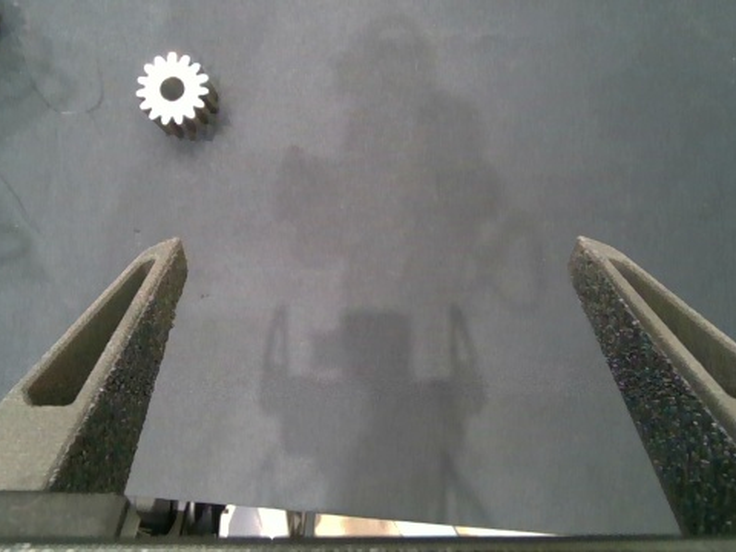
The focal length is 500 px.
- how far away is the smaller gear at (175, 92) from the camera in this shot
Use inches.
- 11.4 in
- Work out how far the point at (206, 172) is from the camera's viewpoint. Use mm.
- 302 mm
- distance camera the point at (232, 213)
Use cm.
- 30.1 cm
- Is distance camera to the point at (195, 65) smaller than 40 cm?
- yes
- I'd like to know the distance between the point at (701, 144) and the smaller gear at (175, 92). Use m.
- 0.319 m
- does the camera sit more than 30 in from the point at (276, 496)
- no
